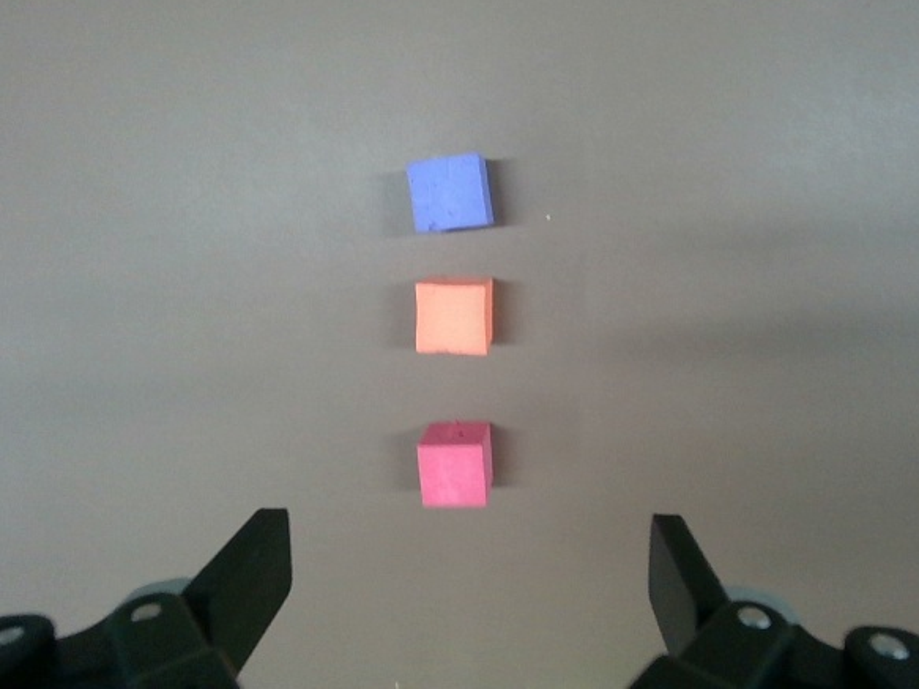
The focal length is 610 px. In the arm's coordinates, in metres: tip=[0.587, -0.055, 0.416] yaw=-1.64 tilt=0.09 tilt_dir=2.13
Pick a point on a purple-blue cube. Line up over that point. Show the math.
Purple-blue cube: pixel (450, 193)
Going straight down, the gripper lands at: (530, 320)
Gap right in the picture ≈ -0.063 m
Gap up in the picture ≈ 0.116 m
Picture right, in the arm's axes = (cos(yaw), sin(yaw)) = (cos(-1.64), sin(-1.64)) = (-0.069, -0.998)
Picture up, in the arm's axes = (-sin(yaw), cos(yaw)) = (0.998, -0.069)
Move = gap right × picture right + gap up × picture up = -0.063 × (-0.069, -0.998) + 0.116 × (0.998, -0.069) = (0.120, 0.055) m
Goal = tip + move = (0.587, -0.055) + (0.120, 0.055) = (0.707, 0.000) m
Length of the move = √(0.120² + 0.055²) = 0.132 m
Lined up before moving (within 0.02 m)? 0.132 ≥ 0.02, so no
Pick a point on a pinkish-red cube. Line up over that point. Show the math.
Pinkish-red cube: pixel (454, 465)
Going straight down, the gripper lands at: (530, 320)
Gap right in the picture ≈ -0.069 m
Gap up in the picture ≈ -0.124 m
Picture right, in the arm's axes = (cos(yaw), sin(yaw)) = (cos(-1.64), sin(-1.64)) = (-0.069, -0.998)
Picture up, in the arm's axes = (-sin(yaw), cos(yaw)) = (0.998, -0.069)
Move = gap right × picture right + gap up × picture up = -0.069 × (-0.069, -0.998) + (-0.124) × (0.998, -0.069) = (-0.119, 0.077) m
Goal = tip + move = (0.587, -0.055) + (-0.119, 0.077) = (0.468, 0.022) m
Length of the move = √((-0.119)² + 0.077²) = 0.142 m
Lined up before moving (within 0.02 m)? 0.142 ≥ 0.02, so no
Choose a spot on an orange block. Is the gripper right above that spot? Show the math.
Orange block: pixel (454, 319)
Going straight down, the gripper lands at: (530, 320)
Gap right in the picture ≈ -0.064 m
Gap up in the picture ≈ 0.010 m
Picture right, in the arm's axes = (cos(yaw), sin(yaw)) = (cos(-1.64), sin(-1.64)) = (-0.069, -0.998)
Picture up, in the arm's axes = (-sin(yaw), cos(yaw)) = (0.998, -0.069)
Move = gap right × picture right + gap up × picture up = -0.064 × (-0.069, -0.998) + 0.010 × (0.998, -0.069) = (0.014, 0.063) m
Goal = tip + move = (0.587, -0.055) + (0.014, 0.063) = (0.601, 0.008) m
Length of the move = √(0.014² + 0.063²) = 0.065 m
Lined up (within 0.02 m)? 0.065 ≥ 0.02, so no
